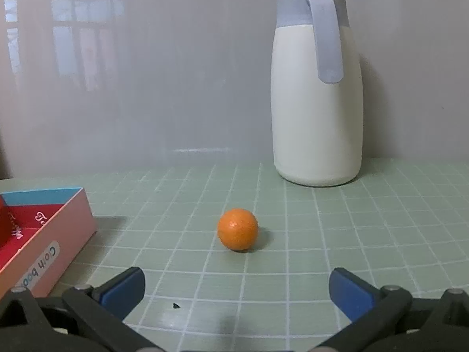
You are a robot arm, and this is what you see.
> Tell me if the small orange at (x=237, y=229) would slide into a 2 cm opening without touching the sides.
No.
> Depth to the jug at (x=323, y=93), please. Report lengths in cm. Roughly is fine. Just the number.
32
